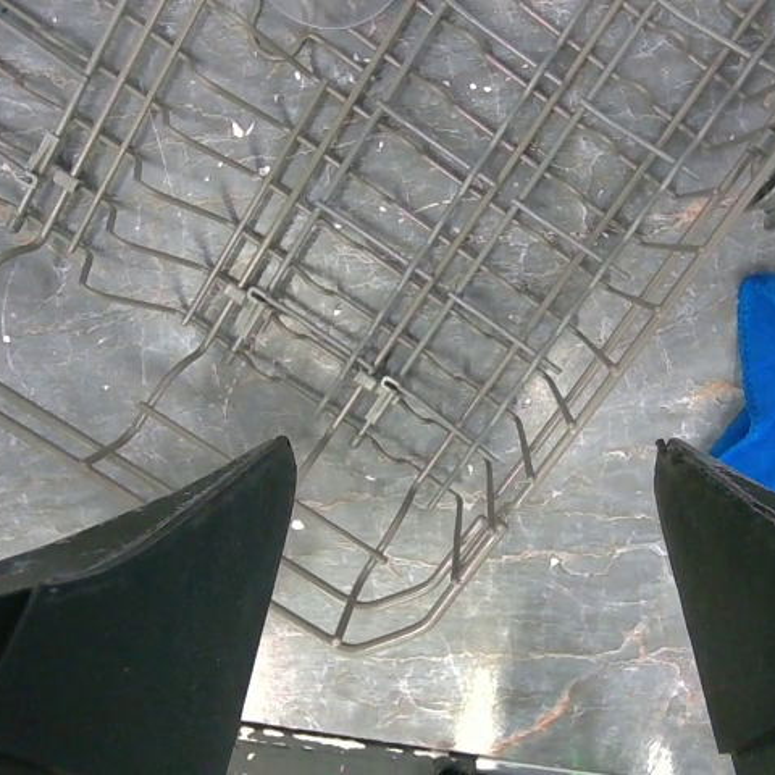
[request] Fingertips: closer than 100mm to the grey dish rack at <394, 241>? Return a boolean.
[reply] false
